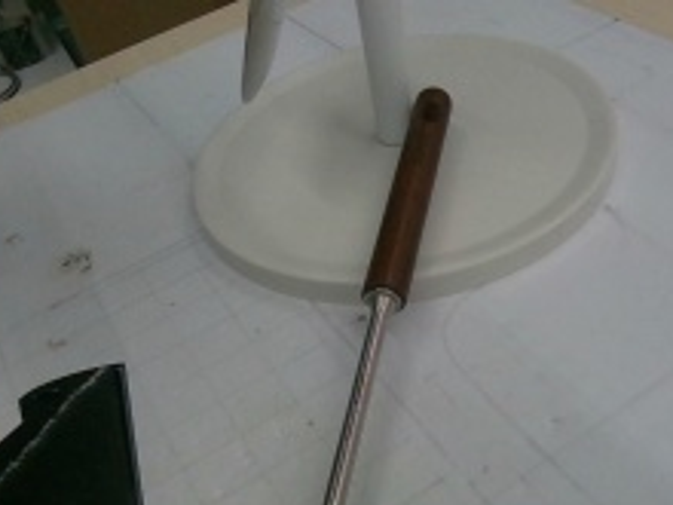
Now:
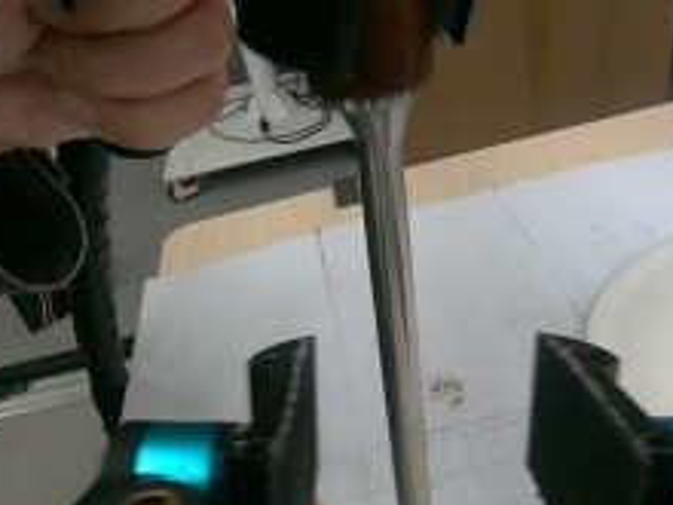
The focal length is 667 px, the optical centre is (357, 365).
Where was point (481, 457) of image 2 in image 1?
[111, 307]
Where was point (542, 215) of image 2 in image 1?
[163, 95]
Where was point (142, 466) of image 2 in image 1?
on the gripper
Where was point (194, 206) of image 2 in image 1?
out of view
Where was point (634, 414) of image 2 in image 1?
on the gripper
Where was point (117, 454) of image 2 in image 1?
on the gripper
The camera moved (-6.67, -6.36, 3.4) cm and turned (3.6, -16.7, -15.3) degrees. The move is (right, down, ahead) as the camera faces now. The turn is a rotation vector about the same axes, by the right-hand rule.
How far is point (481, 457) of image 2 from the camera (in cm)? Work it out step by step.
In image 1: (111, 307)
Lens distortion: small
Without the rotation = (111, 307) rotated by (-3.6, 16.7, 15.3) degrees = (331, 317)
Disparity in x = 331 - 481 = -150 px
Pixels from centre = 331 - 357 = -26 px
Depth = (focal length * move right - pixels from centre * move ahead) / disparity = (667 * (-6.67) - (-26) * 3.4) / (-150) = (-4448.89 - (-88.4)) / (-150) = -4360.49 / (-150) = 29.1 cm
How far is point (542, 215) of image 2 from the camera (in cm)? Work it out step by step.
In image 1: (163, 95)
Lens distortion: small
Without the rotation = (163, 95) rotated by (-3.6, 16.7, 15.3) degrees = (431, 134)
Disparity in x = 431 - 542 = -111 px
Pixels from centre = 431 - 357 = 74 px
Depth = (focal length * move right - pixels from centre * move ahead) / disparity = (667 * (-6.67) - 74 * 3.4) / (-111) = (-4448.89 - 251.6) / (-111) = -4700.49 / (-111) = 42.3 cm
